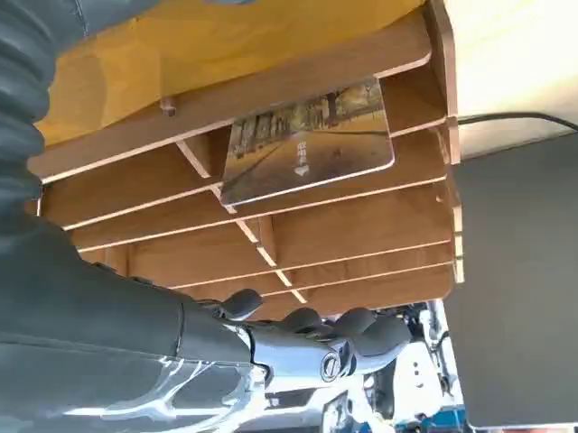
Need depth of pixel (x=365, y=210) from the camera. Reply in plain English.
Roughly 218 mm from the viewpoint.
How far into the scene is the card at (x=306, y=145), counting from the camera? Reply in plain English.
125 mm.
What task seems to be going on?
Handling a card at a wooden rack
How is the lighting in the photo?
The scene is brightly lit, with the top right and bottom looking washed out.
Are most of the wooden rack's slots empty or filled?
Mostly empty
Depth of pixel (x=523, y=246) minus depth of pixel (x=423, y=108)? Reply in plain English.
It's 165 mm deeper.
